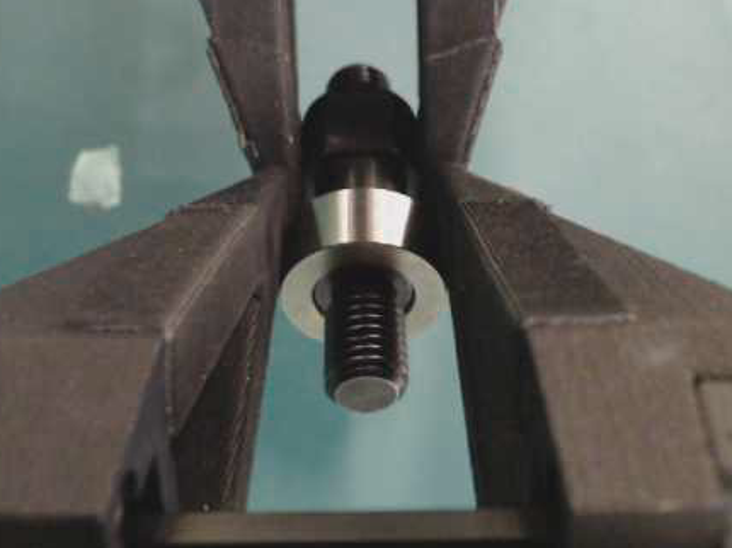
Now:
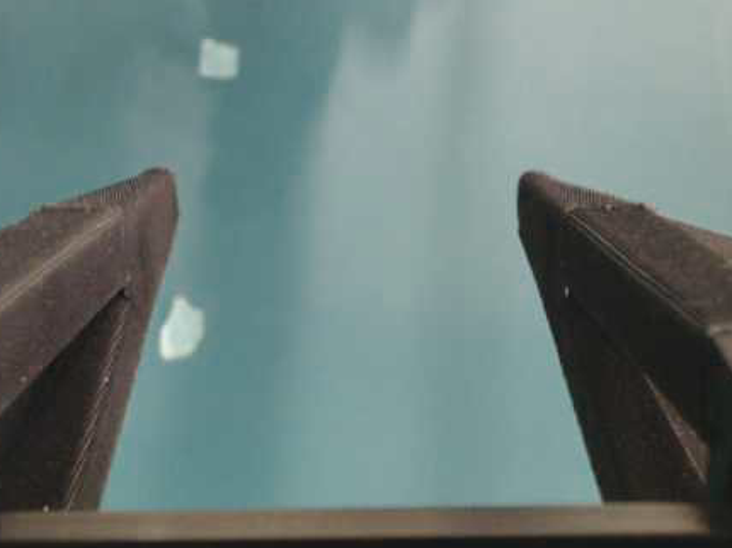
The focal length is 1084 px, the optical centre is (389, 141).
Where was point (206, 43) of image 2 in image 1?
hidden
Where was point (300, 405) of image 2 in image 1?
out of view
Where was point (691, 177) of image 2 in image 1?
out of view
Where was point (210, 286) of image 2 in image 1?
out of view
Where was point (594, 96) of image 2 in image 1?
hidden
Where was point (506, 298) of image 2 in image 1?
out of view
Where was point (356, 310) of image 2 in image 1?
out of view
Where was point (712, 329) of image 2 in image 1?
on the gripper
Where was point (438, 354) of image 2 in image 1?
out of view
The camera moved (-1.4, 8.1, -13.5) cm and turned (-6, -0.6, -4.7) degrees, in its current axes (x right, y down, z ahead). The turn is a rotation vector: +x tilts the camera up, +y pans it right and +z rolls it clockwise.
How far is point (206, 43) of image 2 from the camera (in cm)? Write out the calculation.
Match in image 1: hidden, so can't triangulate
Depth ≈ 35.6 cm
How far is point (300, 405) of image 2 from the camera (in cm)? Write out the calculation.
Match in image 1: out of view, so can't triangulate
Depth ≈ 30.9 cm
